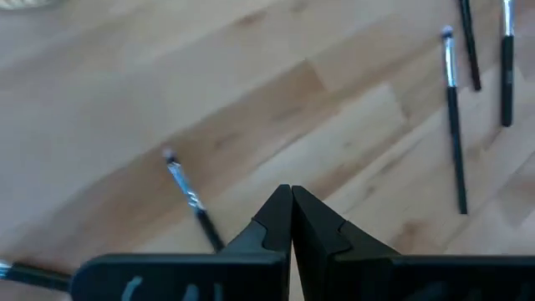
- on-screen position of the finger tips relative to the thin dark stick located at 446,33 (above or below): below
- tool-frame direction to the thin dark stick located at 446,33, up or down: up
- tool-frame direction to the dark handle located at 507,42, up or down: up
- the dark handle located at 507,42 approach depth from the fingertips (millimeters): 169
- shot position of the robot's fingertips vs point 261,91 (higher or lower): lower
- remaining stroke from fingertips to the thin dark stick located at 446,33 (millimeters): 151
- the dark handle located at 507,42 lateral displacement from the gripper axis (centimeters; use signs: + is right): 20.7
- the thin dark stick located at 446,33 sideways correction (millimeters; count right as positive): 139
